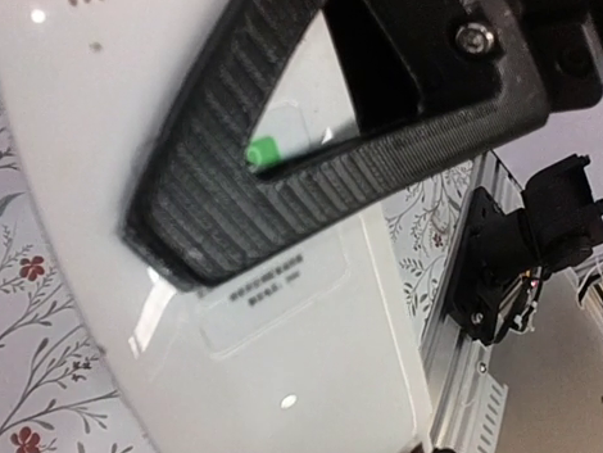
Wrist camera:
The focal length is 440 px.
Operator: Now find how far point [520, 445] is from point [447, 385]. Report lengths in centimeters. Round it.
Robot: Close to 13 centimeters.
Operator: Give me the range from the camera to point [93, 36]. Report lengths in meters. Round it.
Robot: Approximately 0.05 meters.
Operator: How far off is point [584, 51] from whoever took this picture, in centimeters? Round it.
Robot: Estimated at 7 centimeters.
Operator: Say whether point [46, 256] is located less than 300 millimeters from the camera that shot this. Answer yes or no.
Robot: Yes.
